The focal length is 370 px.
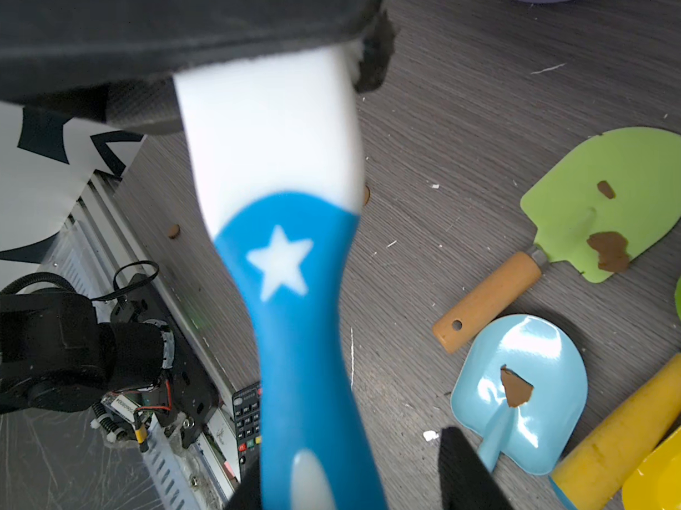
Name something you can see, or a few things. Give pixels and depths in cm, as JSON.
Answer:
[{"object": "blue starred handle", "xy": [285, 264], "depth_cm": 7.0}]

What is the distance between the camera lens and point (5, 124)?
1.577 ft

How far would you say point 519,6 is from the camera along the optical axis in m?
0.276

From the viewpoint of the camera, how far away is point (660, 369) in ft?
0.651

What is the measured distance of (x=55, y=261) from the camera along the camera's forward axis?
0.593 metres

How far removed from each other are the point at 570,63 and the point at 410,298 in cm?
20.2

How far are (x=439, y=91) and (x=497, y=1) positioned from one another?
81 millimetres

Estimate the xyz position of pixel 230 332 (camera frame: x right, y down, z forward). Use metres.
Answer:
(-0.109, 0.072, 0.393)

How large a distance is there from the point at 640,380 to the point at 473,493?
207 millimetres

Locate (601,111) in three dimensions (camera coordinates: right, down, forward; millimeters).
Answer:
(180, -92, 237)

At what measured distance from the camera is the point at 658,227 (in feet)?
0.690

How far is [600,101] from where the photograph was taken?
0.782 feet

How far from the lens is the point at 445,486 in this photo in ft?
0.287

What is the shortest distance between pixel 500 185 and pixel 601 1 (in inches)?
5.63

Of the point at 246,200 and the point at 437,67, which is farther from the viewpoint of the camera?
the point at 437,67

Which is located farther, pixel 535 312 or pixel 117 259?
pixel 117 259

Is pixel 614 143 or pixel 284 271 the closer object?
pixel 284 271

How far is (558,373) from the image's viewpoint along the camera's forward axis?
0.223 metres
